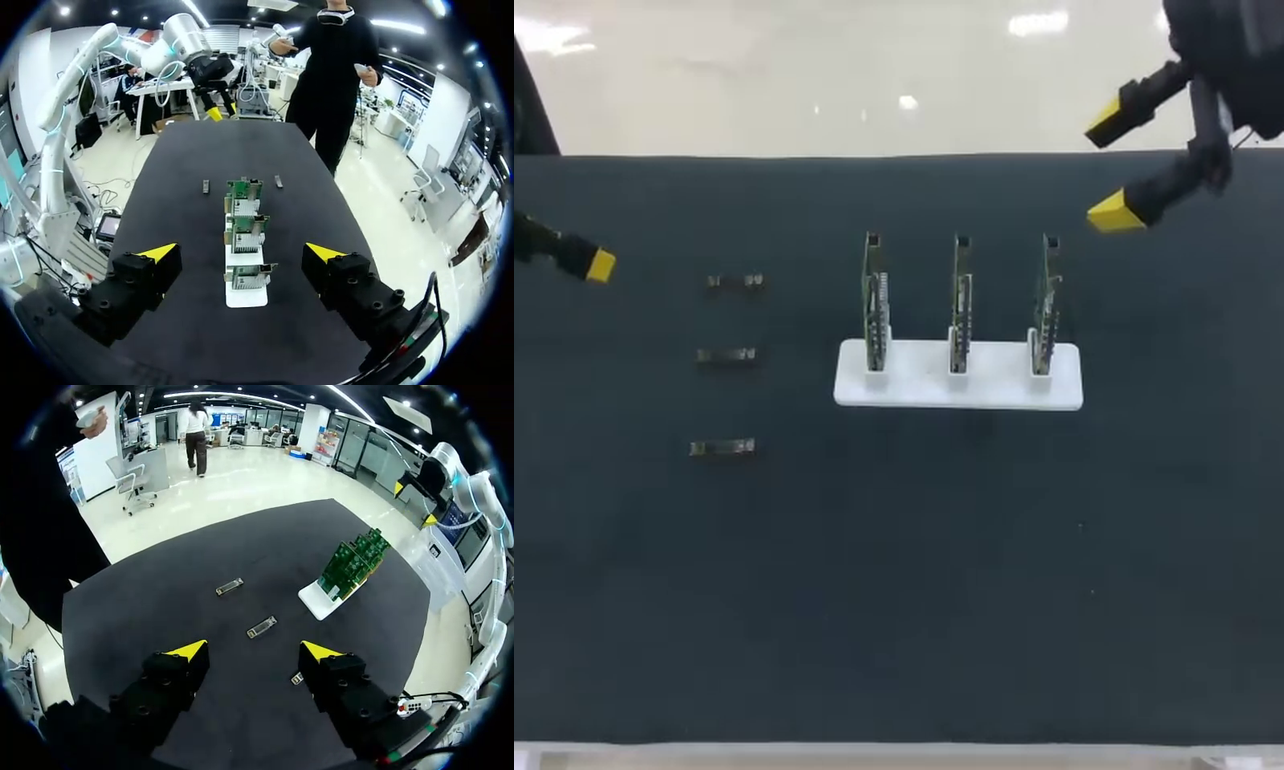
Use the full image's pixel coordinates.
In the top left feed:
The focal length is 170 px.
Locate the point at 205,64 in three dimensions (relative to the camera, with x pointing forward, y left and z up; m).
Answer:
(0.328, 0.104, 0.303)

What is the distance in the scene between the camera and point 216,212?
0.424 meters

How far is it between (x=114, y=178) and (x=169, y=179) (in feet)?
5.306

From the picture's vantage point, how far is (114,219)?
0.779 metres

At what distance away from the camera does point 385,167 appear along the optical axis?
210.6 cm

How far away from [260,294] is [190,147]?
557 mm

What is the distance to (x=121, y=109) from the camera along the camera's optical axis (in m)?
1.966

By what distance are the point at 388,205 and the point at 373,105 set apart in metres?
1.870

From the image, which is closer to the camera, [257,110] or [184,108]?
[257,110]

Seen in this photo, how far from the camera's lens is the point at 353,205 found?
1.503 meters

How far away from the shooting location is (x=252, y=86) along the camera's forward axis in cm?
223.9

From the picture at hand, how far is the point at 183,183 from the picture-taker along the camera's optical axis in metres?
0.489

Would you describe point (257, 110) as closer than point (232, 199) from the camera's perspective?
No

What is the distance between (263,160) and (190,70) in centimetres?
37.8

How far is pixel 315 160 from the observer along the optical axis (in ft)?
2.001

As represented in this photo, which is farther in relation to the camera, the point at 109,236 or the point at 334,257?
the point at 109,236

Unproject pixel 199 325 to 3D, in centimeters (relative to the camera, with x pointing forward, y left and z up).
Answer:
(23.2, 9.1, -26.0)
